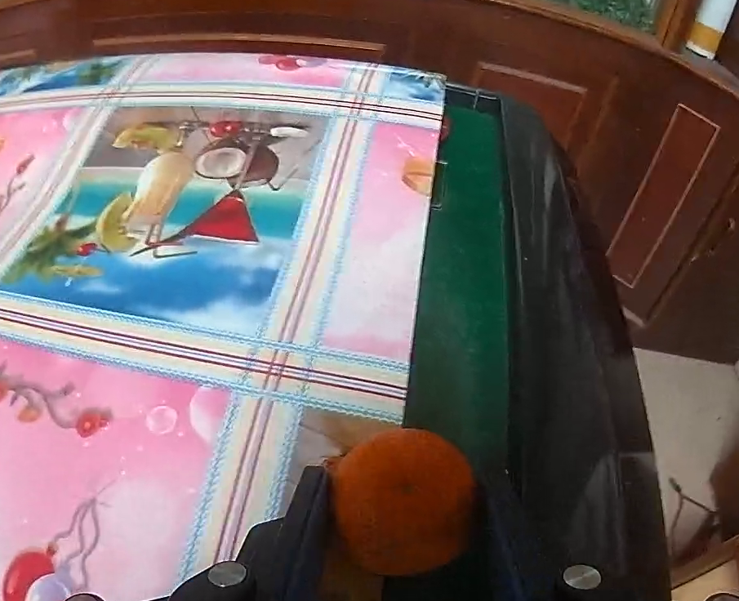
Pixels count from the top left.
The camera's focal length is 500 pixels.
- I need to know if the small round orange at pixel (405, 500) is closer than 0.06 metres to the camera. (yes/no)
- no
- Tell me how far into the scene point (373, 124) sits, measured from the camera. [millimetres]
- 231 millimetres
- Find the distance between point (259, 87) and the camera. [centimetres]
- 24.4 centimetres
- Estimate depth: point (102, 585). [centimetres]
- 10.2 centimetres
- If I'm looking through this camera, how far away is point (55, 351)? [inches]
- 5.9 inches
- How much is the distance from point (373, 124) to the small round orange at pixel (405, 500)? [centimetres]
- 18.1 centimetres
